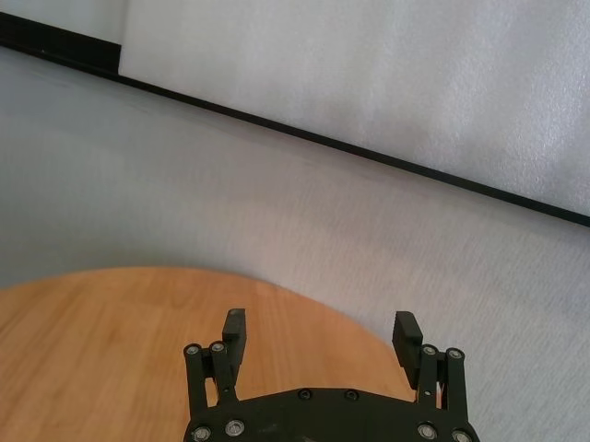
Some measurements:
Query: distance from the point at (138, 412) to the point at (333, 246) in centimeters? Round it.
Result: 33 cm.
Query: Find the depth of the point at (333, 246). Measure in centimeters. Round it.
Result: 54 cm.
Query: Work out how far the point at (545, 386) is from the camera's viewpoint. Measure in centimeters. Round it.
Result: 49 cm.
